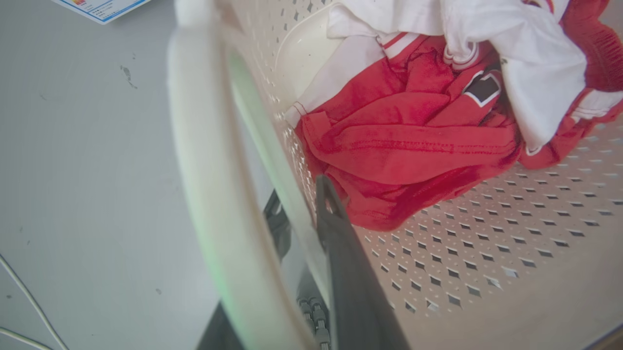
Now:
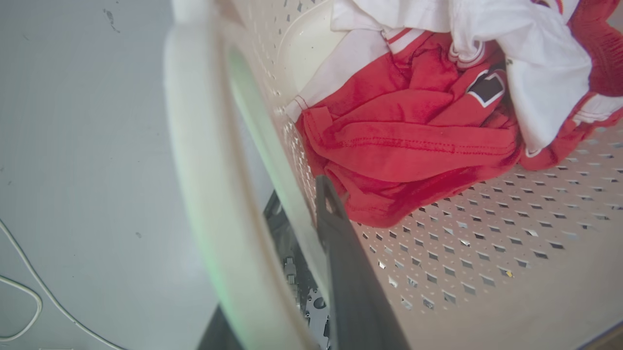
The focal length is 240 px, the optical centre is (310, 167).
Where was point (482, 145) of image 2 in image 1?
moved
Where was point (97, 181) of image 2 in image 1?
[122, 239]
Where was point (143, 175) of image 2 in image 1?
[169, 232]
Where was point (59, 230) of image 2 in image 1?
[83, 290]
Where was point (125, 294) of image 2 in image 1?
out of view
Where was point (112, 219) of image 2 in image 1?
[137, 279]
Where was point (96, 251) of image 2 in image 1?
[121, 312]
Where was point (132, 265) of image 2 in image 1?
[158, 327]
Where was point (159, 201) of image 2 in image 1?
[186, 259]
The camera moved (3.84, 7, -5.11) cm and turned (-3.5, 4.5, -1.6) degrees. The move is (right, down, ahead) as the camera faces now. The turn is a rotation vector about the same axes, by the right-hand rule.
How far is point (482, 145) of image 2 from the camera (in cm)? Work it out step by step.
Same point in image 1: it moved, so can't triangulate
Depth by eye ~ 17.5 cm
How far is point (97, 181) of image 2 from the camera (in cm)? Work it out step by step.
Same point in image 1: (122, 239)
Lens distortion: too large to triangulate
Depth by eye ~ 46.2 cm
